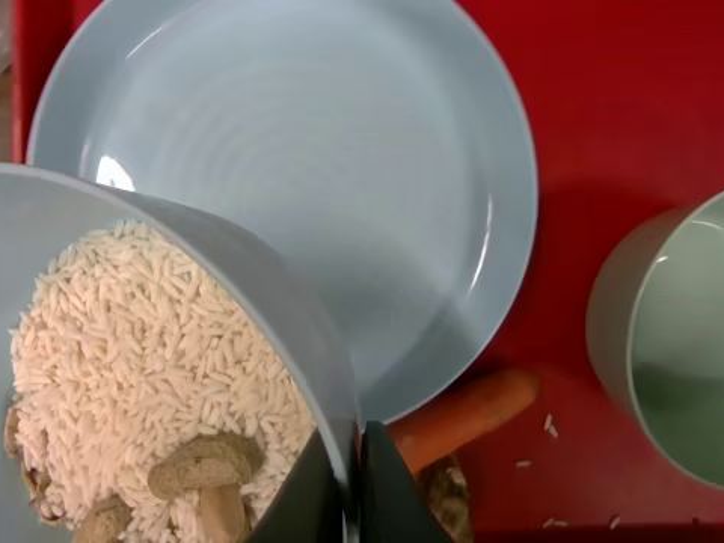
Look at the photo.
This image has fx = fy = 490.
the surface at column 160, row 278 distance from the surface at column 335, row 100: 11.8 cm
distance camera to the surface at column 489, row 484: 22.3 cm
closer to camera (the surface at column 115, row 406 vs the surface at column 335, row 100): The surface at column 115, row 406
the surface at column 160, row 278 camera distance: 10.2 cm
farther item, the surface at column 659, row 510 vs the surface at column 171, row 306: The surface at column 659, row 510
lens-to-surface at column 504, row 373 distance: 20.8 cm
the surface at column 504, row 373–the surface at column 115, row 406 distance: 15.5 cm
